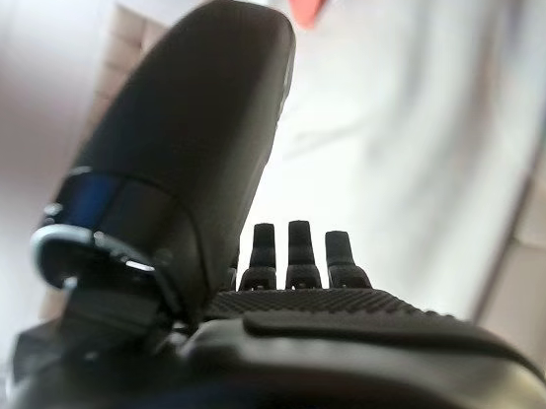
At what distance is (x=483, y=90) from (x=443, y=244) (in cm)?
20.0

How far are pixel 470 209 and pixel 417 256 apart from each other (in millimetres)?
89

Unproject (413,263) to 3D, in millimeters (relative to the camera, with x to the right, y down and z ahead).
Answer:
(186, 79, 413)

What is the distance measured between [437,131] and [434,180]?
0.206 feet

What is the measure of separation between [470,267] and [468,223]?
5.9 cm

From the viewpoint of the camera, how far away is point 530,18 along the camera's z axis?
401mm

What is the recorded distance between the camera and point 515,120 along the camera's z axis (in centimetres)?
40.2

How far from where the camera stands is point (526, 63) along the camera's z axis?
0.401 m

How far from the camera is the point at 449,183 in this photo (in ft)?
1.333

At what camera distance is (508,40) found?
0.399 meters

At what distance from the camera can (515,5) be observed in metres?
0.399

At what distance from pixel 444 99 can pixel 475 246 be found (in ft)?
0.639

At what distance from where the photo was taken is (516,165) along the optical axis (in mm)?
404

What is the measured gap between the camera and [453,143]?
0.404 metres

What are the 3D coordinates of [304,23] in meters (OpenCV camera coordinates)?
(0.057, -0.331, 0.572)

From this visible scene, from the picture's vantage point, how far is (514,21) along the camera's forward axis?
399 mm

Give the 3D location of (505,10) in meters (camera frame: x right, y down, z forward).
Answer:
(0.288, -0.242, 0.398)
